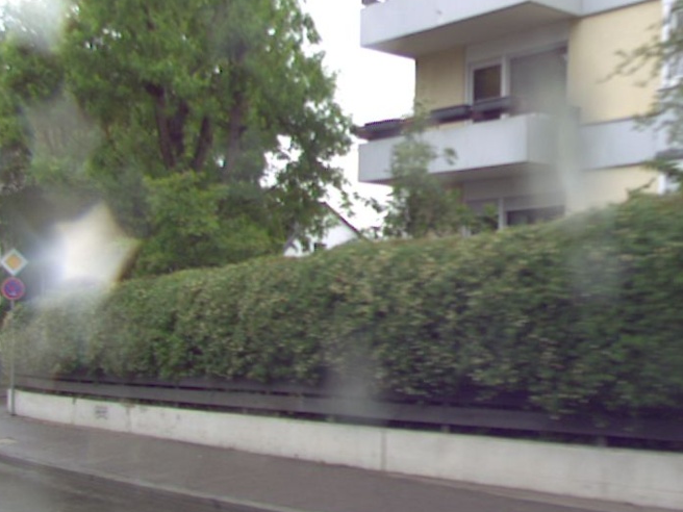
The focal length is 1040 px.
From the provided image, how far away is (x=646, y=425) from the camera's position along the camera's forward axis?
339 inches

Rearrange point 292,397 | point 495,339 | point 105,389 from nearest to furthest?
point 495,339, point 292,397, point 105,389

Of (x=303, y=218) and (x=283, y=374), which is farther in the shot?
(x=303, y=218)

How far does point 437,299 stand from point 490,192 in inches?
428

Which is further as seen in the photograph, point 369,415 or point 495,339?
point 369,415

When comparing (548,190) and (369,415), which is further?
(548,190)

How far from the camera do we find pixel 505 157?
18.3 meters

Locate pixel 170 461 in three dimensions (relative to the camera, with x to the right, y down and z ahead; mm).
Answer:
(-2276, 2700, 14165)

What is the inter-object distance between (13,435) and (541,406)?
1274 cm

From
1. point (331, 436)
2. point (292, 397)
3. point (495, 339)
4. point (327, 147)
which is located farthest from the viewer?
point (327, 147)

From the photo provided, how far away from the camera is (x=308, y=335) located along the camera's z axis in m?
12.0

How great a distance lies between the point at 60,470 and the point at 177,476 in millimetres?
2130

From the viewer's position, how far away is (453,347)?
32.7 ft

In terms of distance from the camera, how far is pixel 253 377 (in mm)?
13327

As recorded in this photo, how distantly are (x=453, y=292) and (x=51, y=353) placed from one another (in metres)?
11.1

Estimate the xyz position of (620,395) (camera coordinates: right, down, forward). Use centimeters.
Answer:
(233, 113, 845)

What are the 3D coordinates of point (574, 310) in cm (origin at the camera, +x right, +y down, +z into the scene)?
(201, 46, 880)

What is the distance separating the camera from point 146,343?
51.2ft

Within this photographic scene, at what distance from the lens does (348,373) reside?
1140cm

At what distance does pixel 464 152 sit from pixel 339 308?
8.21 meters

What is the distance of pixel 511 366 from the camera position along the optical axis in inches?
368

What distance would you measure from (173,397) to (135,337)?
1024 millimetres

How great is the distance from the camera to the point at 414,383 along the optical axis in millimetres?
10571
